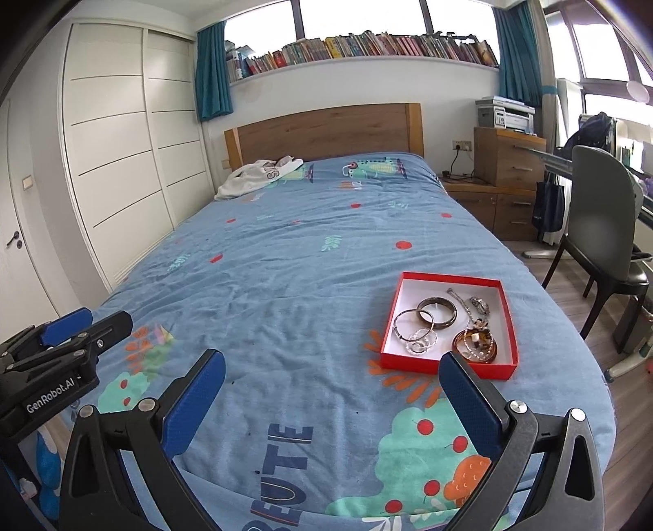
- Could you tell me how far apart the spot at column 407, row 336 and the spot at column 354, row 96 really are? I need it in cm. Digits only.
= 185.0
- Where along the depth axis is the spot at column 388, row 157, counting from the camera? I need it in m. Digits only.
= 1.443
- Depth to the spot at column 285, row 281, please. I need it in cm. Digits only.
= 56.1
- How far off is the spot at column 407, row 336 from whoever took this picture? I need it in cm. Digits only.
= 39.0
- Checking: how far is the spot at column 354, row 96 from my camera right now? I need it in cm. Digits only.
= 152.6
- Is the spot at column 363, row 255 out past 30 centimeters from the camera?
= Yes
